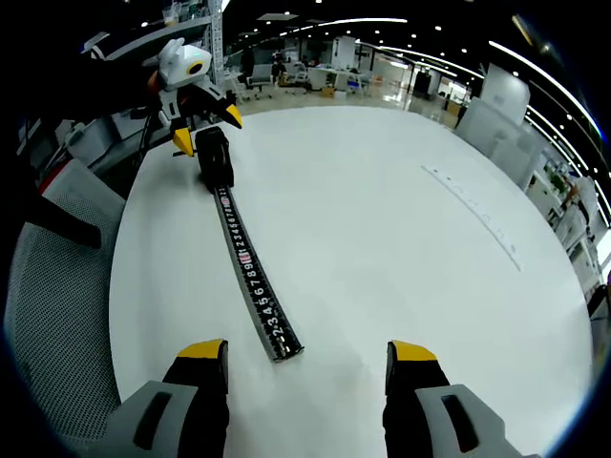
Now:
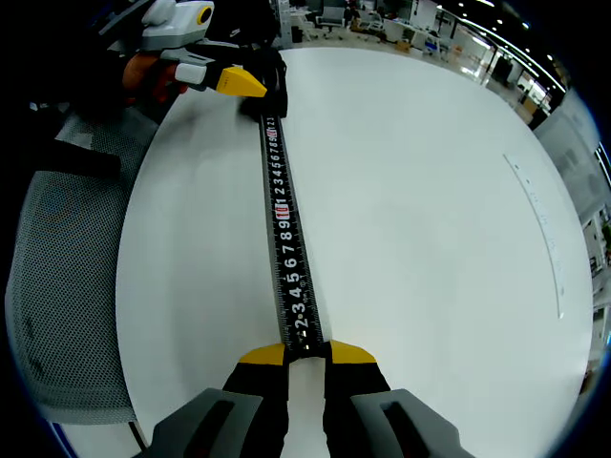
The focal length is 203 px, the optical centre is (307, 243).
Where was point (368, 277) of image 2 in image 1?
[319, 290]
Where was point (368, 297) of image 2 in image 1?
[323, 305]
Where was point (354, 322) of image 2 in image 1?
[317, 326]
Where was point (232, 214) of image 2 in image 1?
[204, 266]
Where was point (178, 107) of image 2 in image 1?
[140, 183]
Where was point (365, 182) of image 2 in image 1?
[301, 224]
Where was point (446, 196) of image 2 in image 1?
[369, 217]
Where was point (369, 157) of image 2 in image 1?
[302, 205]
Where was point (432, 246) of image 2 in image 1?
[366, 256]
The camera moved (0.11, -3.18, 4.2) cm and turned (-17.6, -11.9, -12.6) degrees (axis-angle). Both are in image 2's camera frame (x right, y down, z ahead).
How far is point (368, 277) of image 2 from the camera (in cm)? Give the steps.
Match in image 1: (319, 290)
Lens distortion: small
Without the rotation = (319, 290) rotated by (17.6, 11.9, 12.6) degrees = (358, 234)
Disparity in y = 234 - 277 = -43 px
Pixels from centre = 234 - 243 = -9 px
Depth = (focal length × move down - pixels from centre × move ahead) / disparity = (203 × (-3.18) - (-9) × 4.2) / (-43) = (-645.54 - (-37.8)) / (-43) = -607.74 / (-43) = 14.1 cm
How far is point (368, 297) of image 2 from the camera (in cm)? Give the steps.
Match in image 1: (323, 305)
Lens distortion: small
Without the rotation = (323, 305) rotated by (17.6, 11.9, 12.6) degrees = (358, 249)
Disparity in y = 249 - 297 = -48 px
Pixels from centre = 249 - 243 = 6 px
Depth = (focal length × move down - pixels from centre × move ahead) / disparity = (203 × (-3.18) - 6 × 4.2) / (-48) = (-645.54 - 25.2) / (-48) = -670.74 / (-48) = 14.0 cm
